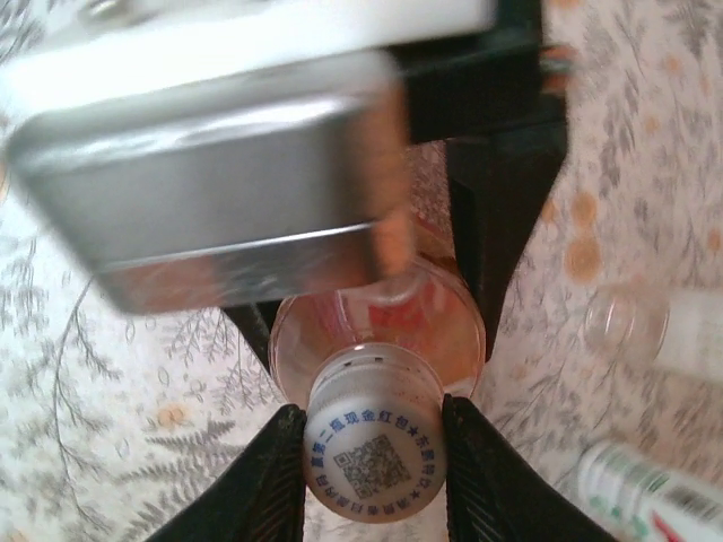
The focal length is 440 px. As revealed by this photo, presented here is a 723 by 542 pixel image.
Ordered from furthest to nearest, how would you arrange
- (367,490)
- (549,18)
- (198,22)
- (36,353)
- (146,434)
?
(549,18)
(146,434)
(36,353)
(367,490)
(198,22)

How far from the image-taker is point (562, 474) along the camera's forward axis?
36.1 centimetres

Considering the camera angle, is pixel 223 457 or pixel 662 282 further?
pixel 662 282

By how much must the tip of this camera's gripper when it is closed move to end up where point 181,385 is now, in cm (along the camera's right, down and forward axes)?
(-10.8, 3.2, 15.9)

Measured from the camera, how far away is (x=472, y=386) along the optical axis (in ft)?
0.432

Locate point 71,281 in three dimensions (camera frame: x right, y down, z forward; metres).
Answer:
(-0.156, 0.003, 0.233)

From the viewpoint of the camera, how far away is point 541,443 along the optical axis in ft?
1.153

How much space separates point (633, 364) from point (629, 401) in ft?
0.109

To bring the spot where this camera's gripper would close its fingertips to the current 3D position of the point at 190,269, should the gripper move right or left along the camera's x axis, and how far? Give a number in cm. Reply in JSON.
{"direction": "left", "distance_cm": 2.1}

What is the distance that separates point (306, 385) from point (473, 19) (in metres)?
0.105

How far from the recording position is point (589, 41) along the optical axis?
345 millimetres

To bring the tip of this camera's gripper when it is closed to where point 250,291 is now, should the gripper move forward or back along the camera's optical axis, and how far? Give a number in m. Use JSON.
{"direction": "back", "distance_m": 0.045}

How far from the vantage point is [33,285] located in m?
0.227

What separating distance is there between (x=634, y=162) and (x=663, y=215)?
2.29 inches

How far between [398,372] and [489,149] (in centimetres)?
5.4

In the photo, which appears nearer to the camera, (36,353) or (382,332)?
(382,332)

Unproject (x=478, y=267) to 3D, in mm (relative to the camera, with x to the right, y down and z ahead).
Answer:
(32, -2, 121)

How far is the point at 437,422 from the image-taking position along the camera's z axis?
0.282 ft

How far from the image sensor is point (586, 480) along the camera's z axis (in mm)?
348

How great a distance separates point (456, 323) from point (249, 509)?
0.079m

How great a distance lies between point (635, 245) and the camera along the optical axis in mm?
375

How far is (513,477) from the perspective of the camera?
6.7 cm

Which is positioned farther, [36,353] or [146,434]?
[146,434]

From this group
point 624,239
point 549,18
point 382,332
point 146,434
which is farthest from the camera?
point 624,239

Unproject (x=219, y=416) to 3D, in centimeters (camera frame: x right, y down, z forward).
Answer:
(-8.6, 8.5, 26.3)

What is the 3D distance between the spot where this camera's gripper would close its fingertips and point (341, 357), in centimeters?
1.6

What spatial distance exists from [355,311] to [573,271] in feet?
0.955
